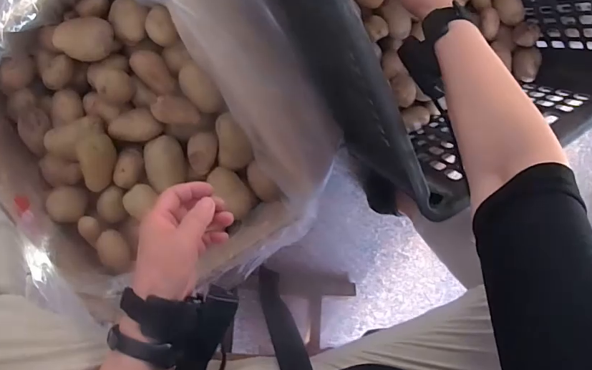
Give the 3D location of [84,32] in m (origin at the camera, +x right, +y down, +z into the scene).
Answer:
(-0.252, -0.174, 0.456)

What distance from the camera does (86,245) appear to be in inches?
20.90

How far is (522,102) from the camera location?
0.30 metres

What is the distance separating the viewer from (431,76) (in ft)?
1.35

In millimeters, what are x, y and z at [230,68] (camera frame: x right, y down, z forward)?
(-69, -121, 446)

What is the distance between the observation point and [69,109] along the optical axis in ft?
1.67

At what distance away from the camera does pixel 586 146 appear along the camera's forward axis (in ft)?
2.50

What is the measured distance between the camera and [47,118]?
501mm

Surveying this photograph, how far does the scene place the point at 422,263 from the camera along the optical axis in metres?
0.77

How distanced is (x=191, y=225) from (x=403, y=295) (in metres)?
0.53

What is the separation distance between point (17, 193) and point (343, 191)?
1.553 ft

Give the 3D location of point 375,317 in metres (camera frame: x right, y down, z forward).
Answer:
(0.147, 0.250, 0.791)

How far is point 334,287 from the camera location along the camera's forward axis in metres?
0.72

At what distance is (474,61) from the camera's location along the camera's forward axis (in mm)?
342

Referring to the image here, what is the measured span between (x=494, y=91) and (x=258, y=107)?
24.2 cm
